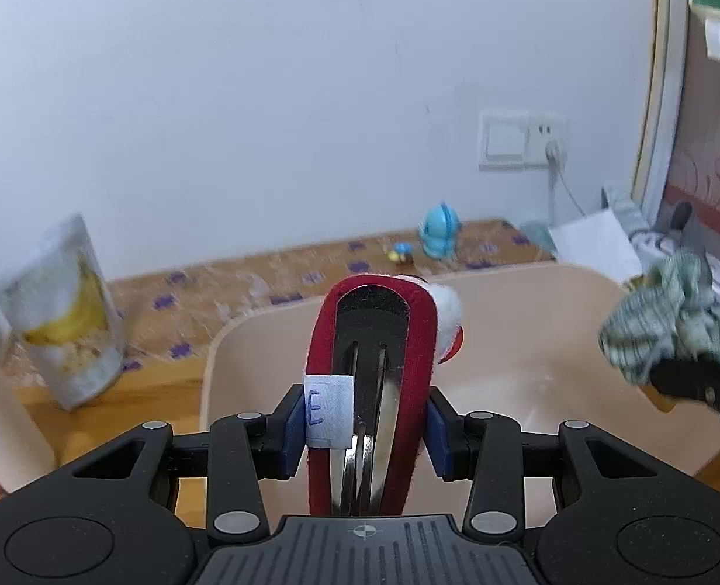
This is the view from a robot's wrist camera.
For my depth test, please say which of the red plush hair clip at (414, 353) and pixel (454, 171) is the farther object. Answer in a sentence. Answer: Ranking the red plush hair clip at (414, 353) and pixel (454, 171) by depth, the farther comes out as pixel (454, 171).
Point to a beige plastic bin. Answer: (572, 289)
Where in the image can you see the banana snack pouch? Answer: (69, 318)
